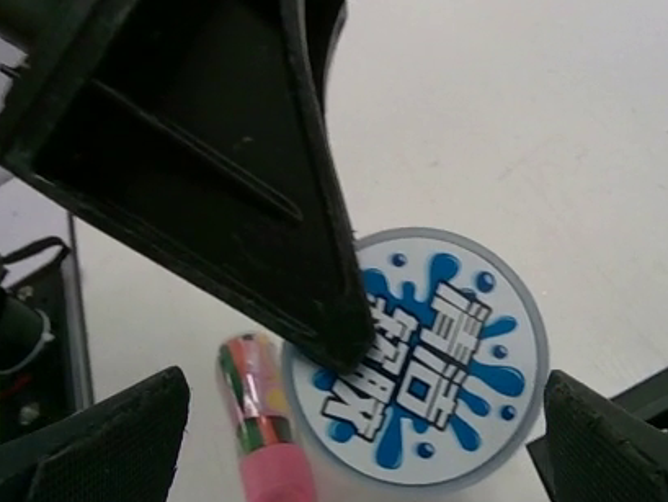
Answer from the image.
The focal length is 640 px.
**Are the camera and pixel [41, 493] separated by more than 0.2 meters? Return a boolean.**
False

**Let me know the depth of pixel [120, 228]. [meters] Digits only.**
0.136

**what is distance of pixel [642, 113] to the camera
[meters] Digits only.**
0.493

